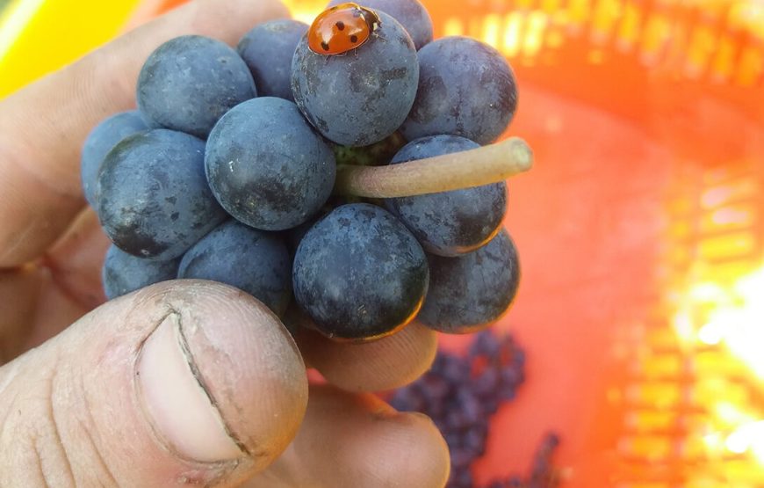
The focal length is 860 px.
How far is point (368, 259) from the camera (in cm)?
9.1
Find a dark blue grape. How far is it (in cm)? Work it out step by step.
Pixel: (360, 273)
Endpoints: (339, 207), (379, 335)
Size in the image = sqrt((379 - 339)**2 + (335 - 207)**2) = 134 px
Actual size ~ 1.4 cm
Distance = focal length * actual size / size in the image = 860 * 1.4 / 134 = 9.0 cm
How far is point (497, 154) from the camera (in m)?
0.08
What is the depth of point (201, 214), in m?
0.10
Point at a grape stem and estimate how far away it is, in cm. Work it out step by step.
Pixel: (436, 172)
Endpoints: (335, 188), (531, 156)
Size in the image = sqrt((531 - 335)**2 + (188 - 156)**2) = 199 px
Actual size ~ 1.9 cm
Distance = focal length * actual size / size in the image = 860 * 1.9 / 199 = 8.2 cm
